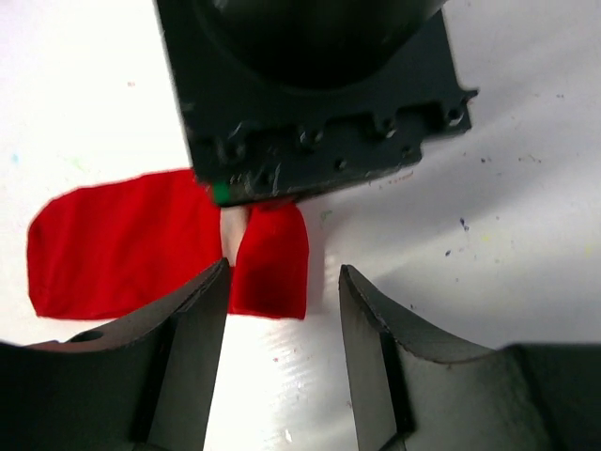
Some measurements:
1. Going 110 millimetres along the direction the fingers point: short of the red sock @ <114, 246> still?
no
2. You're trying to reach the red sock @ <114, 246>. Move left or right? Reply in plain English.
Confirmed: left.
